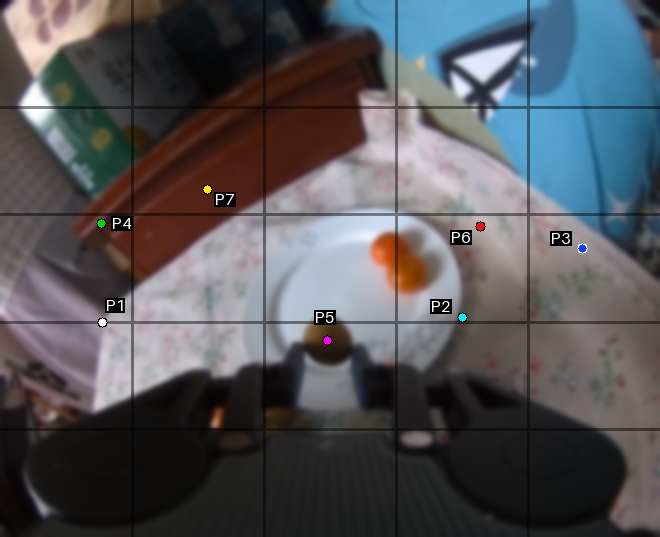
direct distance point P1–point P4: 12.2 in
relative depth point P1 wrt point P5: 16.4 in
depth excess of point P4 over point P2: 5.9 in
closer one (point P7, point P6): point P6
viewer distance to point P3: 5.3 in
